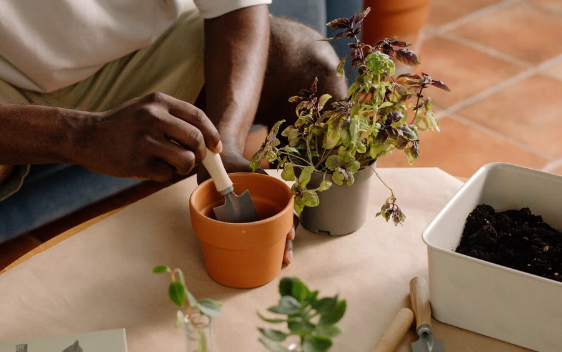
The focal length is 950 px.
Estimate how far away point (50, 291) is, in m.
1.190
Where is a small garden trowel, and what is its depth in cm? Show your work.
Location: (226, 189)
Opposite edges: (207, 149), (245, 222)
Size in the image = sqrt((245 - 207)^2 + (222 - 149)^2) = 82 px
Actual size ≈ 10.3 cm
Distance from the camera = focal length * actual size / size in the image = 950 * 10.3 / 82 = 119.3 cm
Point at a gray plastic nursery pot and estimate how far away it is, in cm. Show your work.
Location: (339, 206)
Opposite edges: (307, 229), (374, 173)
Size in the image = sqrt((374 - 307)^2 + (229 - 173)^2) = 87 px
Actual size ≈ 11.6 cm
Distance from the camera = focal length * actual size / size in the image = 950 * 11.6 / 87 = 126.7 cm
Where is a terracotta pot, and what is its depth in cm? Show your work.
Location: (246, 239)
Opposite edges: (233, 286), (254, 174)
Size in the image = sqrt((254 - 233)^2 + (286 - 174)^2) = 114 px
Actual size ≈ 14.2 cm
Distance from the camera = focal length * actual size / size in the image = 950 * 14.2 / 114 = 118.3 cm
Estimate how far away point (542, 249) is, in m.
1.130
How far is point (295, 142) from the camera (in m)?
1.243
